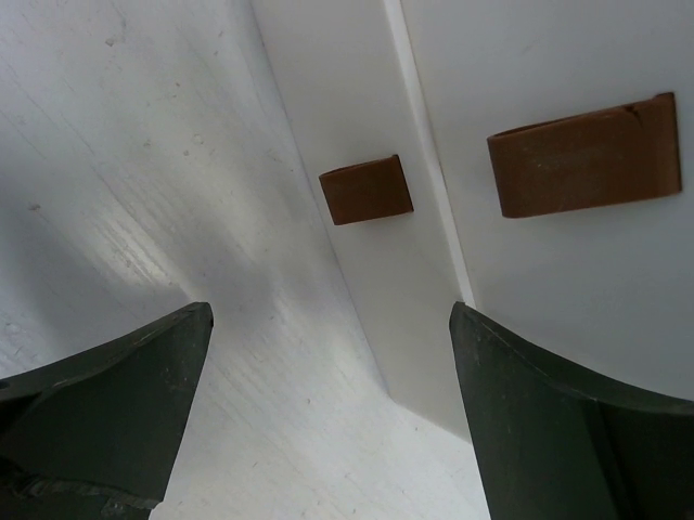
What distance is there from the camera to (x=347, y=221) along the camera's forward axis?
6.46 inches

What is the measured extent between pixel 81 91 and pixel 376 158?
102mm

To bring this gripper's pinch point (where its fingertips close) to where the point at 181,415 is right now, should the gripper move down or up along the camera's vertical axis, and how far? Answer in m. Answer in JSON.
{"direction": "down", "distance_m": 0.028}

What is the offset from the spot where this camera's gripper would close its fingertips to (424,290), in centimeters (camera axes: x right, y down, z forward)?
(3.5, -0.7, 1.0)

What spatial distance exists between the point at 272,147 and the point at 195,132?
0.103 feet

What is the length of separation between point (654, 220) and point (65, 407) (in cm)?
12.2

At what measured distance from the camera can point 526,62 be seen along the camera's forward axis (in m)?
0.096

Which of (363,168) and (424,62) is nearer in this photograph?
(424,62)

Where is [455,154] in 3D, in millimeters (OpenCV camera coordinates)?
(31, -32, 122)

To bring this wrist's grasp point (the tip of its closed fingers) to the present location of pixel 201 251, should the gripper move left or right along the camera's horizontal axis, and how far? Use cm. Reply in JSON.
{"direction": "left", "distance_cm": 5.1}

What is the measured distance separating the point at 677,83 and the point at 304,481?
0.204 meters

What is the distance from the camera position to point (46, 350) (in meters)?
0.142

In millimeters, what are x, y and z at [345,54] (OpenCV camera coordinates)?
(-1, -69, 138)

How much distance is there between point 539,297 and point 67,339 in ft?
0.508

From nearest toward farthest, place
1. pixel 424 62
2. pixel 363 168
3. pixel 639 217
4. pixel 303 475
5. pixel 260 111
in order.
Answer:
pixel 639 217 < pixel 424 62 < pixel 363 168 < pixel 260 111 < pixel 303 475

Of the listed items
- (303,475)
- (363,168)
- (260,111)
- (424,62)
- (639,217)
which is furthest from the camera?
(303,475)

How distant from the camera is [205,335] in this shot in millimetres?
146

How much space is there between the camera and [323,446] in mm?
209

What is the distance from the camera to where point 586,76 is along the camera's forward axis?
3.43 inches

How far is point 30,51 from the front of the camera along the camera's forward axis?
13.3 centimetres

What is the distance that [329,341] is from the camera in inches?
8.06

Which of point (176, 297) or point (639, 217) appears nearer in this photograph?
point (639, 217)

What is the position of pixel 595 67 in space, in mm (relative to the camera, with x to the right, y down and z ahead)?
(50, -40, 85)

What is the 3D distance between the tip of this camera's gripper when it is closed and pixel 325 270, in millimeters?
52

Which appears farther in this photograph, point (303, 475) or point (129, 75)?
point (303, 475)

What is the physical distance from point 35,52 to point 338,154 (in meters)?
0.103

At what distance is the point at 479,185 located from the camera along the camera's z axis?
12.1 cm
